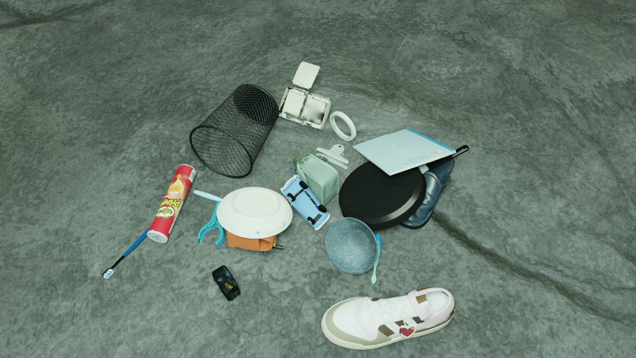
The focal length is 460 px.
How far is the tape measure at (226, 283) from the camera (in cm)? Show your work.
Edge pixels: (217, 268), (236, 298)
Real size across the view: about 8.3 cm
Apparent size = sqrt((236 - 217)^2 + (298 - 268)^2) = 36 px
Depth = focal length * real size / apparent size = 460 * 8.3 / 36 = 106.1 cm
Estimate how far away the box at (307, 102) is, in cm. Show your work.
Edge pixels: (319, 66), (299, 124)
Real size across the view: about 18.0 cm
Apparent size = sqrt((319 - 299)^2 + (124 - 66)^2) = 61 px
Depth = focal length * real size / apparent size = 460 * 18.0 / 61 = 135.7 cm
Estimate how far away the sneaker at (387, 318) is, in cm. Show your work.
Edge pixels: (321, 327), (454, 310)
Real size across the view: about 28.5 cm
Apparent size = sqrt((454 - 321)^2 + (327 - 310)^2) = 134 px
Depth = focal length * real size / apparent size = 460 * 28.5 / 134 = 97.8 cm
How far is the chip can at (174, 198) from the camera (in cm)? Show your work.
Edge pixels: (188, 164), (154, 241)
Real size across the view: about 21.9 cm
Apparent size = sqrt((188 - 154)^2 + (241 - 164)^2) = 84 px
Depth = focal length * real size / apparent size = 460 * 21.9 / 84 = 119.9 cm
